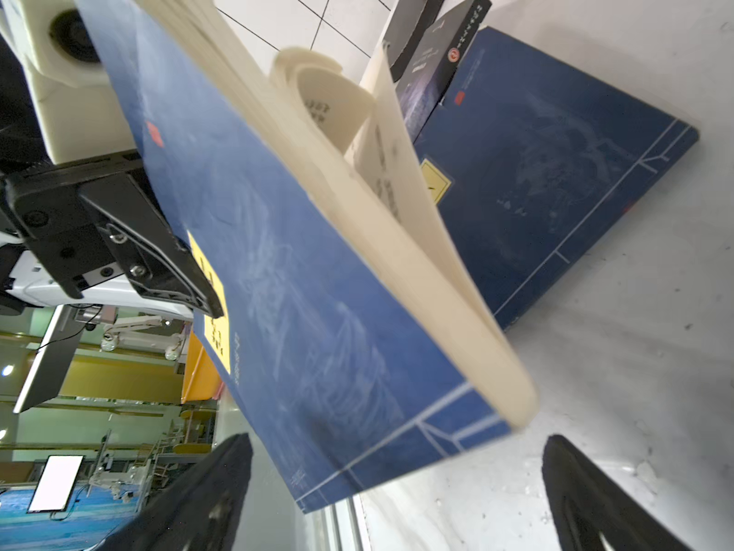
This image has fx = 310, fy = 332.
In a swap of the dark book at pixel (421, 87) and the blue book at pixel (543, 150), is the blue book at pixel (543, 150)'s trip across the image toward the left or right? Return JSON. Answer: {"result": "left"}
Moving straight at a fixed speed, which of the dark book at pixel (421, 87) or the blue book at pixel (543, 150) would take the camera fewer seconds to touch? Return JSON. Answer: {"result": "the blue book"}
If the arm on the image's right takes whichever of the two is further right, which does it take, the blue book at pixel (543, 150) or the dark book at pixel (421, 87)? Return JSON. Answer: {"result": "the blue book"}
